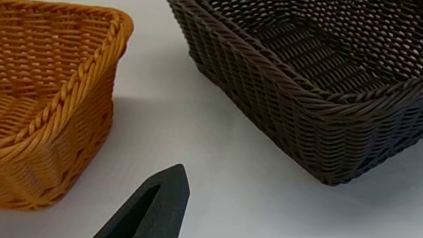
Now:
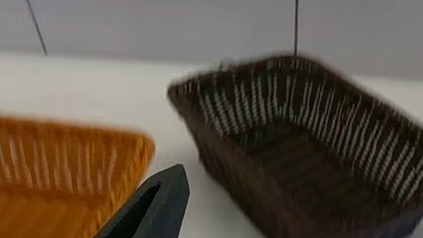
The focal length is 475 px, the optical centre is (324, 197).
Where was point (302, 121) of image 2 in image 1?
[307, 13]
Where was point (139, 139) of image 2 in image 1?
[114, 15]
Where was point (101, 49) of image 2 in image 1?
out of view
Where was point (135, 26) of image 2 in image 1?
out of view
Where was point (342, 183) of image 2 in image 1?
[354, 77]
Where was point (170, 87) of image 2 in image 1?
out of view
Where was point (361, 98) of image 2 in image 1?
out of view
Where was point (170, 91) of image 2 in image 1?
out of view
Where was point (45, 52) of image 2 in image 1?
out of view
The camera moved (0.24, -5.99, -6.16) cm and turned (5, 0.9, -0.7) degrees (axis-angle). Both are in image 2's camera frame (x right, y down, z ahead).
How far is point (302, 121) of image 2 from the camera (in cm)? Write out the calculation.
Match in image 1: (307, 13)
Lens distortion: small
Without the rotation = (307, 13) rotated by (-5, -0.9, 0.7) degrees = (302, 59)
Disparity in y = 59 - 121 = -62 px
Pixels from centre = 59 - 197 = -138 px
Depth = (focal length · move down - pixels from centre · move ahead) / disparity = (475 · (-5.99) - (-138) · (-6.16)) / (-62) = (-2845.25 - 850.08) / (-62) = -3695.33 / (-62) = 59.6 cm
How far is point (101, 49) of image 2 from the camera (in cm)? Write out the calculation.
Match in image 1: out of view, so can't triangulate
Depth ≈ 74.1 cm
